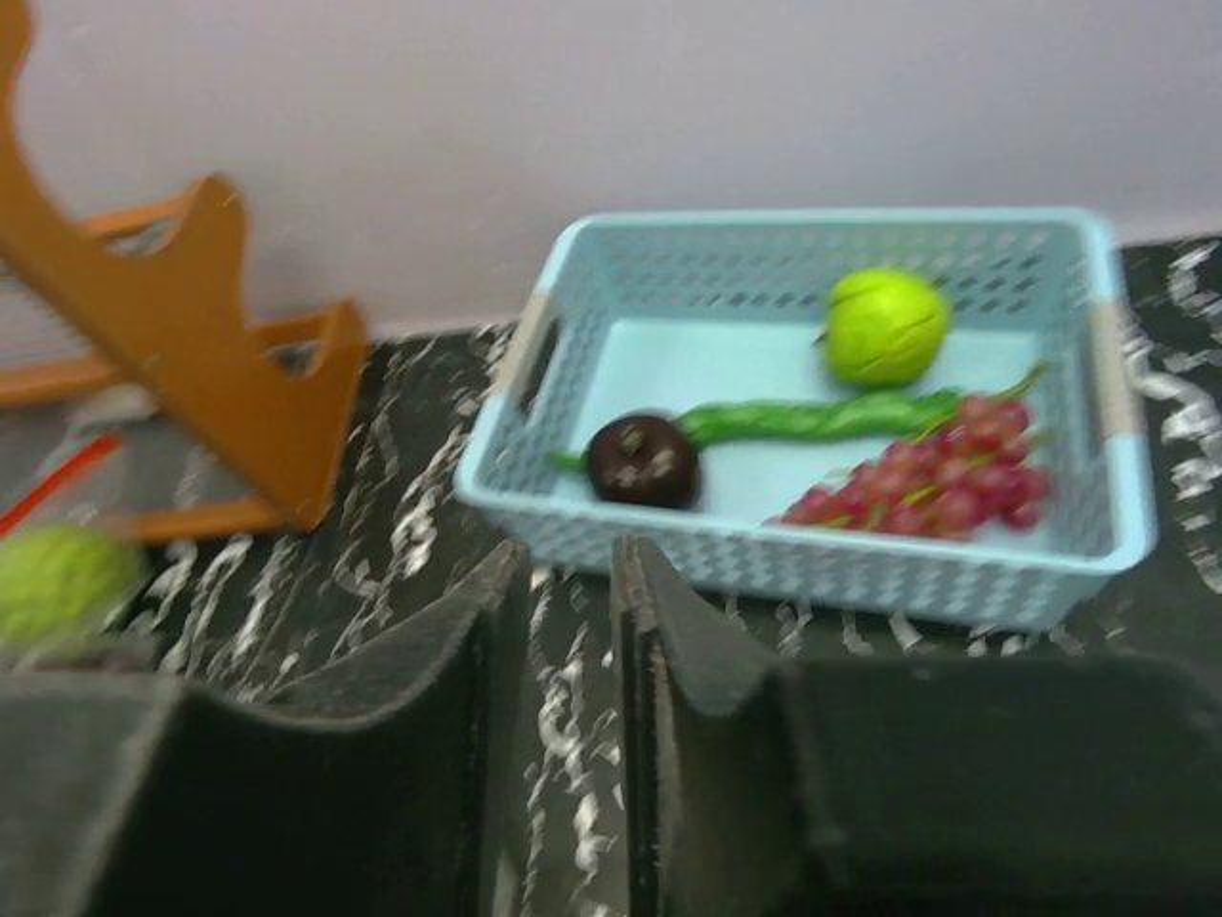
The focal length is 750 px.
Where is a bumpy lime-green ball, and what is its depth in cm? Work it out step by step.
Pixel: (65, 574)
Edge pixels: (72, 524), (72, 631)
Span in the image = 631 - 524 = 107 px
True span ≈ 6.4 cm
Distance = focal length × true span / span in the image = 750 × 6.4 / 107 = 44.9 cm
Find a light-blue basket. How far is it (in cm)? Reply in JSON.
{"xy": [663, 310], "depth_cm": 50.3}
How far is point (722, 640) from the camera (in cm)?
8.9
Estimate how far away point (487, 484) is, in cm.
38.0
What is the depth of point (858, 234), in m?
0.421
